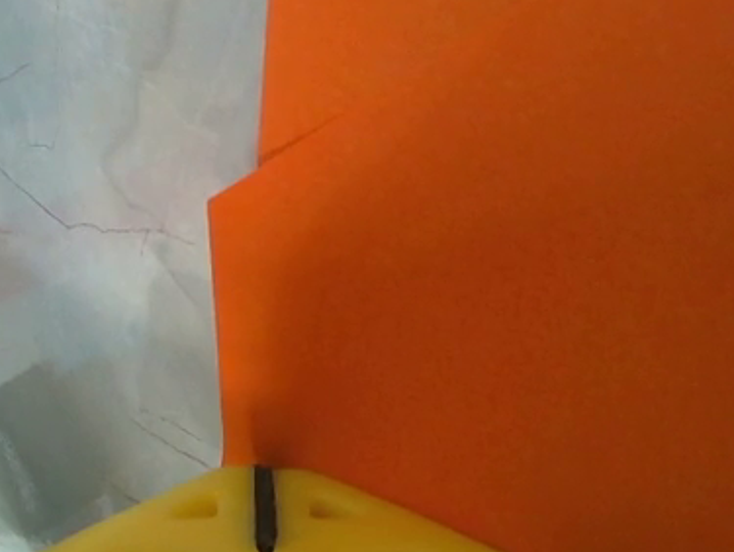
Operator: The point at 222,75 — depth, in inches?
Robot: roughly 2.9 inches
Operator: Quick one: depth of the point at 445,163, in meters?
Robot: roughly 0.062 meters
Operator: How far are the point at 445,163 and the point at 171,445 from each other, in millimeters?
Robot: roughly 69 millimeters
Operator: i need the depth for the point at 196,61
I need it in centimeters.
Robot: roughly 7.6 centimeters
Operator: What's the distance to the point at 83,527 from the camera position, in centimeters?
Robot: roughly 15.0 centimeters
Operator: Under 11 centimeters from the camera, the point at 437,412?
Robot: yes
